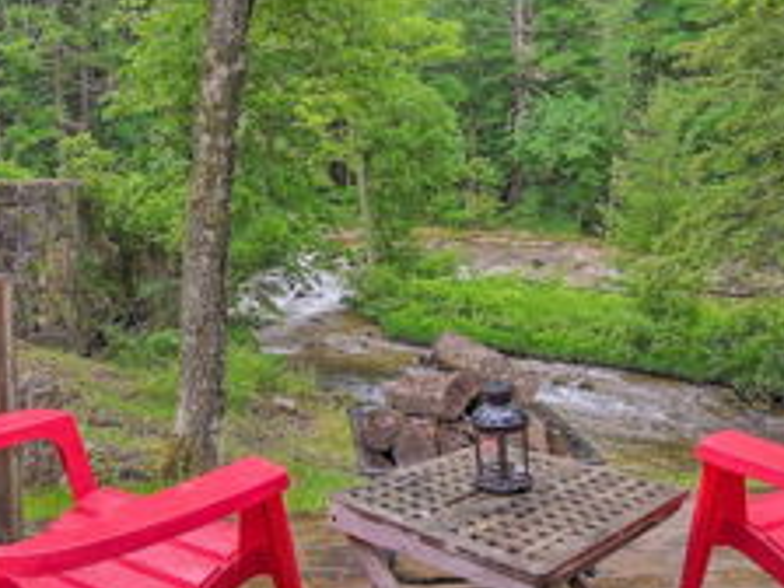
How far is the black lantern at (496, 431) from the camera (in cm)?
199.2
